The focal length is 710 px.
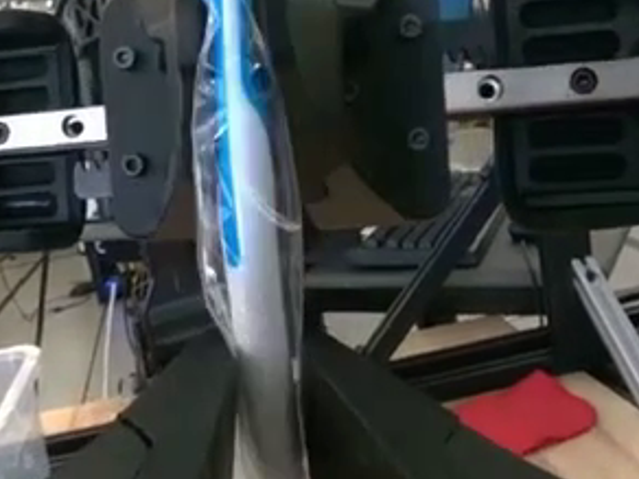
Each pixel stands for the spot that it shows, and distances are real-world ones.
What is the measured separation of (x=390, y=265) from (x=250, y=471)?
0.780 m

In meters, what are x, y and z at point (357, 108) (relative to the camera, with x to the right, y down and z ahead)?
(0.008, -0.029, 0.159)

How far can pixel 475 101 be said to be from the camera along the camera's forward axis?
172 mm

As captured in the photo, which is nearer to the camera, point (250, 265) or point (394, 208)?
point (250, 265)

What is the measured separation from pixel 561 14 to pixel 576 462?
1.487ft

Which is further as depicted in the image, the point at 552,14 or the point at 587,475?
the point at 587,475

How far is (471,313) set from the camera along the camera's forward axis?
2.718 ft

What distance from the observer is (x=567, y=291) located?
68.4 cm

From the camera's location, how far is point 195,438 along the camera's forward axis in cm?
7.0

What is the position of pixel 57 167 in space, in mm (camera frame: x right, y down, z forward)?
(-70, -19, 181)

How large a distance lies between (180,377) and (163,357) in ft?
1.803

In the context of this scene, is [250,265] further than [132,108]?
No

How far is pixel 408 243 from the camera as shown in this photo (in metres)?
0.881

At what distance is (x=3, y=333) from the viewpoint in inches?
146.70

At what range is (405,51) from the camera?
0.158 meters

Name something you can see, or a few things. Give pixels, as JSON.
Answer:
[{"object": "clear wrapper", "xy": [230, 165]}]

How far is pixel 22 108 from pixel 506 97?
12.2cm

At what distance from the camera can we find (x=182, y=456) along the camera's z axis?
6.6 centimetres
